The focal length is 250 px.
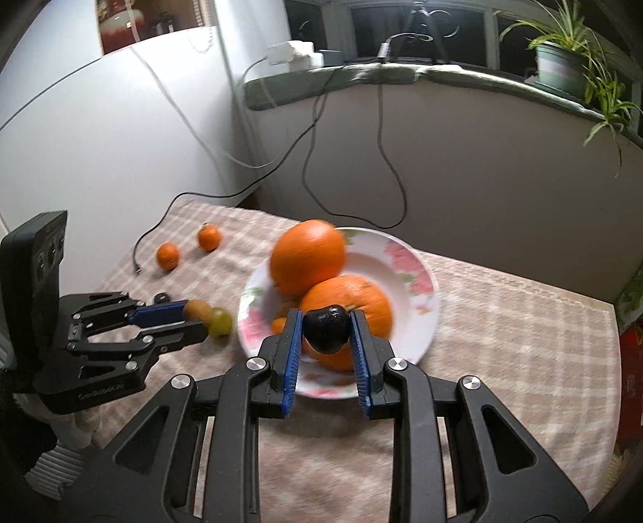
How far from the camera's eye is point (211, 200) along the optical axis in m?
0.590

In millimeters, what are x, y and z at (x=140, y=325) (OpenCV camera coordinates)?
(-147, 57, 154)

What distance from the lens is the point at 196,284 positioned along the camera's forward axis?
295 mm

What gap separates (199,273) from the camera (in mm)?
308

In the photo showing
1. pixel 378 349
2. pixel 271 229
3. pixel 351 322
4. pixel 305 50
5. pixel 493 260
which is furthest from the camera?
pixel 493 260

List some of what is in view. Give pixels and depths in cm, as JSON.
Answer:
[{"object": "dark fruit", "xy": [326, 334], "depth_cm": 11.0}]

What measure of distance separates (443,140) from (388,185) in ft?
0.554

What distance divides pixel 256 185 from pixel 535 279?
0.848 m

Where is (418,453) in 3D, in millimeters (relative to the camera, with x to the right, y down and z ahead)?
(22, 47, 41)

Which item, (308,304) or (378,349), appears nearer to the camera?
(378,349)

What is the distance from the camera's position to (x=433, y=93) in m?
0.343

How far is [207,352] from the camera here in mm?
222

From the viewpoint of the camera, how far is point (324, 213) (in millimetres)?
684

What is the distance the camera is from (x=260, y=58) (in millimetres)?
544

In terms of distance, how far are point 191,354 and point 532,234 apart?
25.71 inches

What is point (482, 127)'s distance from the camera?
33.7 cm

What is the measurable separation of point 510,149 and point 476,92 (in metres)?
0.122
